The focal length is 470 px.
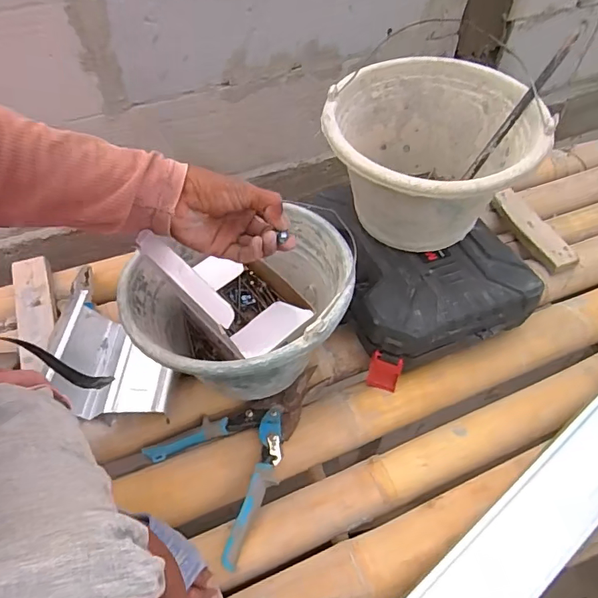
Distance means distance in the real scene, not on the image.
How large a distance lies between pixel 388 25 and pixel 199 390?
0.72 m

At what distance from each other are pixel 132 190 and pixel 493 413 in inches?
19.93

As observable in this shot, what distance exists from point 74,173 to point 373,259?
1.246ft

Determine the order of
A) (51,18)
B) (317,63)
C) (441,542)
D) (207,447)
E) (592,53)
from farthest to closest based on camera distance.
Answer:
(592,53) → (317,63) → (51,18) → (207,447) → (441,542)

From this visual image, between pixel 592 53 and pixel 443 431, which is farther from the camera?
pixel 592 53

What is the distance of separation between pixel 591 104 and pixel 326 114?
1.01 metres

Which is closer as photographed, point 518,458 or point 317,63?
point 518,458

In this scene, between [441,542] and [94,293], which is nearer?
[441,542]

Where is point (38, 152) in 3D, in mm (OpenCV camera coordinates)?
(-201, -113, 360)

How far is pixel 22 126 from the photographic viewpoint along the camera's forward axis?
352 mm

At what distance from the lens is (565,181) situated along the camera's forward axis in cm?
85.5

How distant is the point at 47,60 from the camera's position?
27.41 inches

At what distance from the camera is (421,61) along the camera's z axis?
24.14 inches

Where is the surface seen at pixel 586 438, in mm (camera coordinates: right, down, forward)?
(336, 163, 546)

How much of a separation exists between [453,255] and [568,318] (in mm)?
215

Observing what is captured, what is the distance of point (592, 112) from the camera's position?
121.2cm

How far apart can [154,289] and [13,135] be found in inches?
9.54

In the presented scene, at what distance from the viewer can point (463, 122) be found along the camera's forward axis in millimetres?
640

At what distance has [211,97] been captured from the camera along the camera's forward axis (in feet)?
2.71

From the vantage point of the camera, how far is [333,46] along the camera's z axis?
2.736ft

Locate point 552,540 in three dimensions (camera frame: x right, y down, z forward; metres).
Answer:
(0.249, 0.237, 0.460)

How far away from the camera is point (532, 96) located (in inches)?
21.95

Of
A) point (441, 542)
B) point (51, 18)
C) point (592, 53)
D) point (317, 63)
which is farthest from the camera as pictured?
point (592, 53)
